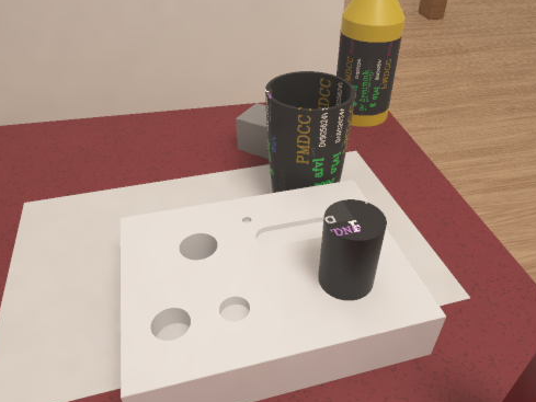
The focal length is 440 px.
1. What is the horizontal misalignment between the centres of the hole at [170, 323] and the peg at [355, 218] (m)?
0.12
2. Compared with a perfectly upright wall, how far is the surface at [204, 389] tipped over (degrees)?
0
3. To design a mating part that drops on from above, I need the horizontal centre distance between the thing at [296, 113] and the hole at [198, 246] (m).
0.14
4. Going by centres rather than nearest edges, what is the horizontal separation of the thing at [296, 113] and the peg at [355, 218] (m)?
0.15
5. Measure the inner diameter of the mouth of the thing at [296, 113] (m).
0.07
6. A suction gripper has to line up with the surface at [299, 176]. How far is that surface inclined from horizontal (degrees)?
86
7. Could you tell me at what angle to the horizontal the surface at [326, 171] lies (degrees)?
86
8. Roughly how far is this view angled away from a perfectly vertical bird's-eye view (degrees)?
51
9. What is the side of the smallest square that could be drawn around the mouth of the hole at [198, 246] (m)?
0.03
